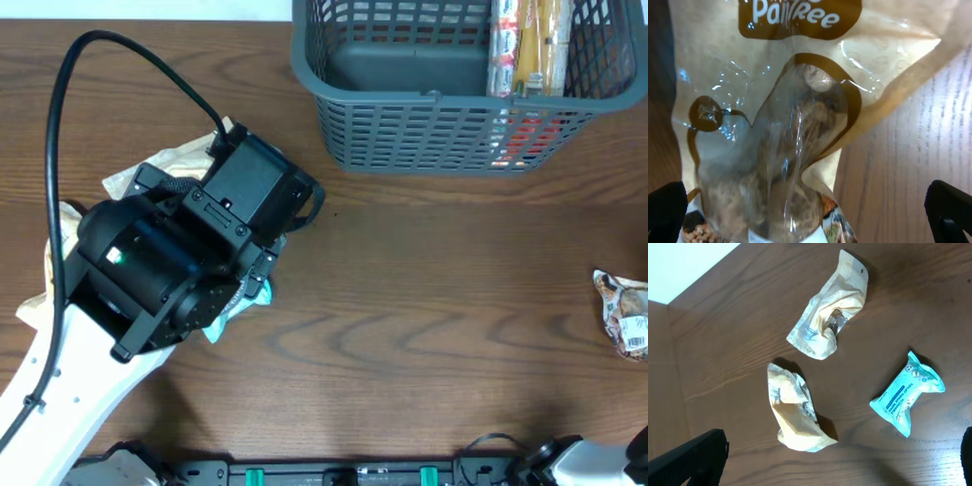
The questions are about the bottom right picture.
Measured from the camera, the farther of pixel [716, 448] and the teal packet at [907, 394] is the teal packet at [907, 394].
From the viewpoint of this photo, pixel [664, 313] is 781 mm away.
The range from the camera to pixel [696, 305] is 712 mm.
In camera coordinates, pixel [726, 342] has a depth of 634 mm.
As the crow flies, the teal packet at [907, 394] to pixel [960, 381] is 94 mm.
